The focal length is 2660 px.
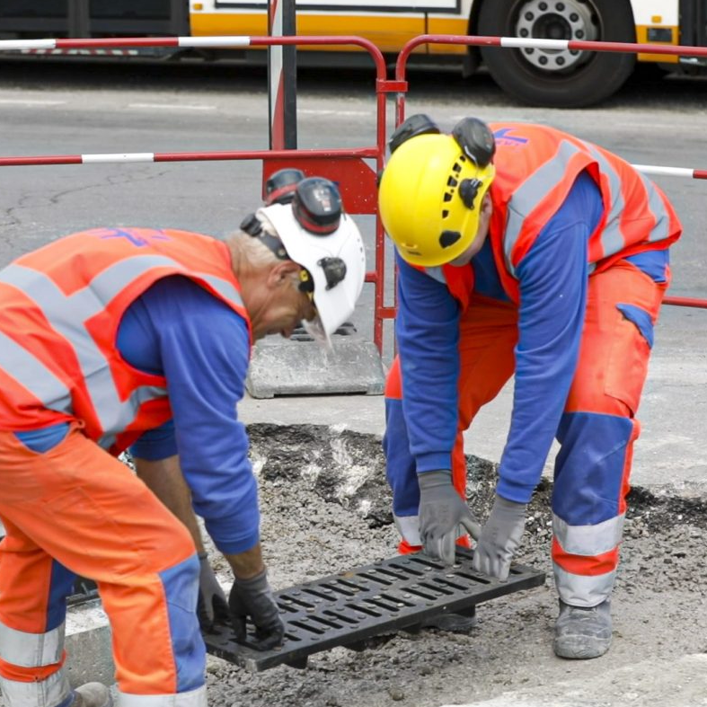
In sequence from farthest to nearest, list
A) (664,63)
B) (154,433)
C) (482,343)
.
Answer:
(664,63) → (482,343) → (154,433)

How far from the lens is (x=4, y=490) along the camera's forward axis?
5828mm

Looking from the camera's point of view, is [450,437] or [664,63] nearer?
[450,437]

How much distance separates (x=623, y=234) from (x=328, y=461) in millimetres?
2974

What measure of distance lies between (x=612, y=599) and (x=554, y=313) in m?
1.91

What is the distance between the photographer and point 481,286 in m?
7.76

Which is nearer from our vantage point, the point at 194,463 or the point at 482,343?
the point at 194,463

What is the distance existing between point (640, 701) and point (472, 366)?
176cm

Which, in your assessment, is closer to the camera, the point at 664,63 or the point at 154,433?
the point at 154,433

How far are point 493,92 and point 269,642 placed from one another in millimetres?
18278

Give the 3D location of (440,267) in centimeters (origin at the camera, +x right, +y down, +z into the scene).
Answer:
(24, -24, 743)

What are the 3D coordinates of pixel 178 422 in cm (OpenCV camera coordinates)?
(-38, 15, 575)

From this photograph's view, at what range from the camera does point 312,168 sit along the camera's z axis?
1120cm

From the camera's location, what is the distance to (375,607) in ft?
24.1

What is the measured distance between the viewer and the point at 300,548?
32.3 ft

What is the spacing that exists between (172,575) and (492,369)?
253 cm

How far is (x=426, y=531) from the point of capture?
25.9 feet

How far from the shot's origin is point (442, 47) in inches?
854

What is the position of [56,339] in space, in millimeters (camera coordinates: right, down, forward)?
(-630, -30, 5629)

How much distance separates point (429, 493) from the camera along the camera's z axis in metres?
7.83

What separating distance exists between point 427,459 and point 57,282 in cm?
229

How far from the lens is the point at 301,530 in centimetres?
1009

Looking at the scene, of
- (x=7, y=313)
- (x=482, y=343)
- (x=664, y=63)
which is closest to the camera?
(x=7, y=313)
